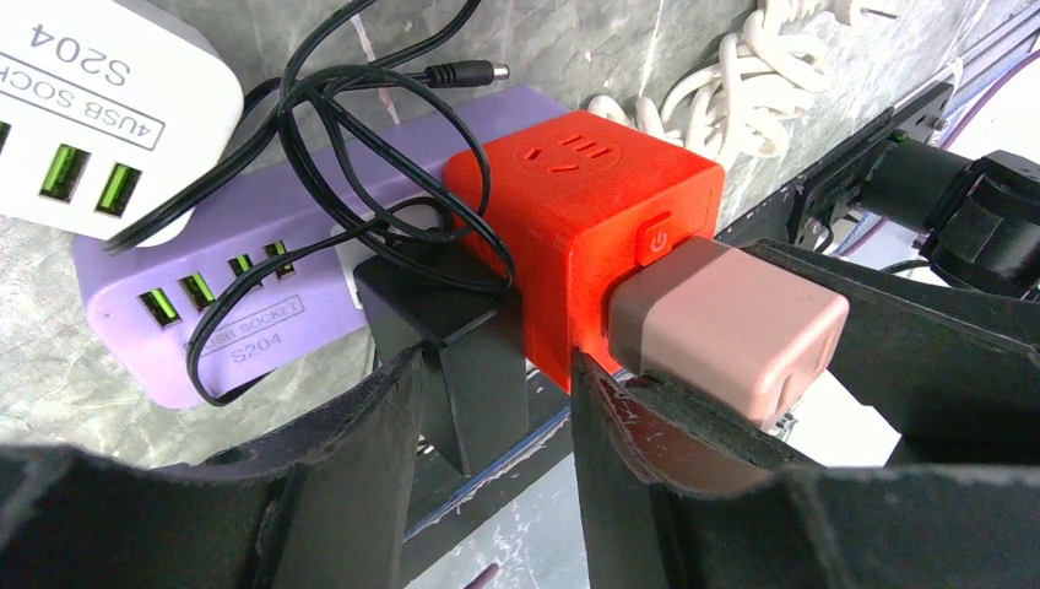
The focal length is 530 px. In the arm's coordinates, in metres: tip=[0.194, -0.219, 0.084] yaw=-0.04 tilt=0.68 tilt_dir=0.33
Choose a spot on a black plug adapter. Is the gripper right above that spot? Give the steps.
Black plug adapter: at (464, 324)
Spot straight below the gripper: (496, 359)
Error right in the image ≈ -0.009 m
Error up in the image ≈ 0.017 m
Image right, in the arm's axes = (cos(yaw), sin(yaw)) = (cos(-0.04), sin(-0.04)) = (0.999, -0.040)
Image up, in the arm's axes = (-sin(yaw), cos(yaw)) = (0.040, 0.999)
Move = error right × image right + error up × image up = -0.009 × (0.999, -0.040) + 0.017 × (0.040, 0.999) = (-0.008, 0.017) m
Target = tip + move = (0.194, -0.219) + (-0.008, 0.017) = (0.186, -0.202) m
Distance to move = √((-0.008)² + 0.017²) = 0.019 m
Lined up (within 0.02 m)? 0.019 < 0.02, so yes
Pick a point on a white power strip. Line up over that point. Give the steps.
White power strip: at (120, 91)
Spot straight below the gripper: (496, 359)
Error right in the image ≈ -0.060 m
Error up in the image ≈ 0.073 m
Image right, in the arm's axes = (cos(yaw), sin(yaw)) = (cos(-0.04), sin(-0.04)) = (0.999, -0.040)
Image up, in the arm's axes = (-sin(yaw), cos(yaw)) = (0.040, 0.999)
Move = error right × image right + error up × image up = -0.060 × (0.999, -0.040) + 0.073 × (0.040, 0.999) = (-0.057, 0.075) m
Target = tip + move = (0.194, -0.219) + (-0.057, 0.075) = (0.137, -0.144) m
Distance to move = √((-0.057)² + 0.075²) = 0.094 m
Already lined up (within 0.02 m)? 0.094 ≥ 0.02, so no
